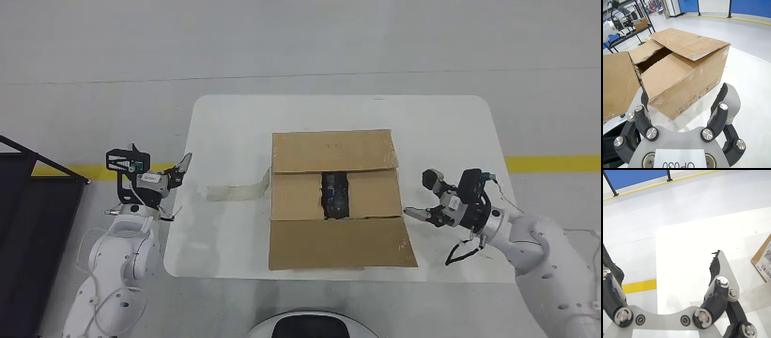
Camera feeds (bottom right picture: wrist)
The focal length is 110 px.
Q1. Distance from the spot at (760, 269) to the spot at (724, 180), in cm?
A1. Around 239.1 cm.

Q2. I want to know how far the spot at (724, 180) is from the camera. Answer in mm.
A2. 2188 mm, roughly.

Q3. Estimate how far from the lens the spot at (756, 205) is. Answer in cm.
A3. Estimated at 165.5 cm.

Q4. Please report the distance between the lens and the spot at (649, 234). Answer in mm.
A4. Roughly 1388 mm from the viewpoint.

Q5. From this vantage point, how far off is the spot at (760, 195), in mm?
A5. The camera is 1809 mm from the spot at (760, 195).

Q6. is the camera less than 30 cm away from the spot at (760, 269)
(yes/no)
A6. No.

